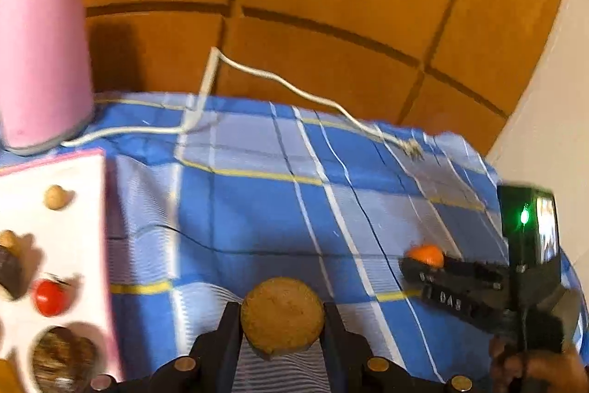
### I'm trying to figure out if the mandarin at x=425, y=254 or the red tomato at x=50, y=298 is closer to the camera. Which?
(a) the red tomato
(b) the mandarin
a

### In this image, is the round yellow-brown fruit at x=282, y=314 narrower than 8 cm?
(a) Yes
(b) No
a

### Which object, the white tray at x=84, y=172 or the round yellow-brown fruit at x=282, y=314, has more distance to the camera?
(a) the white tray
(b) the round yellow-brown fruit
a

